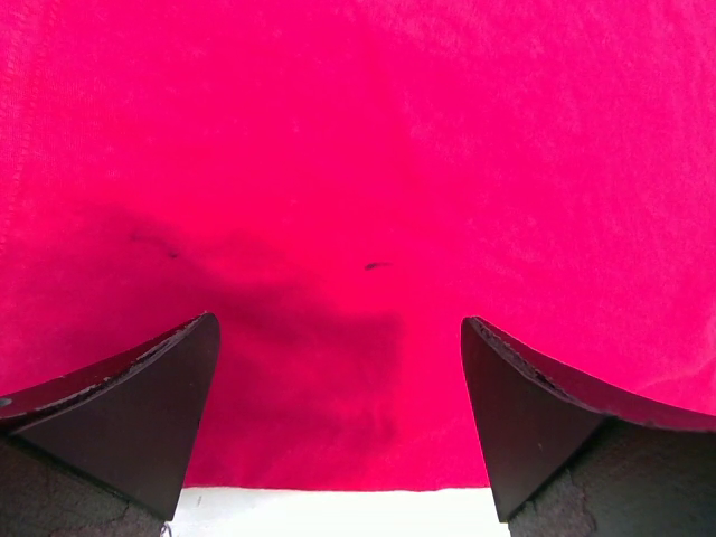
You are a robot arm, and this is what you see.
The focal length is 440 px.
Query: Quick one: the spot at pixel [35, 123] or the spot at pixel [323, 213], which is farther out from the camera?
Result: the spot at pixel [323, 213]
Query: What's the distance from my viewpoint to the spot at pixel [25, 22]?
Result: approximately 4.9 in
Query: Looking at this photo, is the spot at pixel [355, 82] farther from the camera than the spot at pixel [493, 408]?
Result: yes
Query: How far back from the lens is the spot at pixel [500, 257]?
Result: approximately 8.4 in
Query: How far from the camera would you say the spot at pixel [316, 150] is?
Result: approximately 6.6 in
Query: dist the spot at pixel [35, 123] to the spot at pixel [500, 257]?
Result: approximately 7.5 in
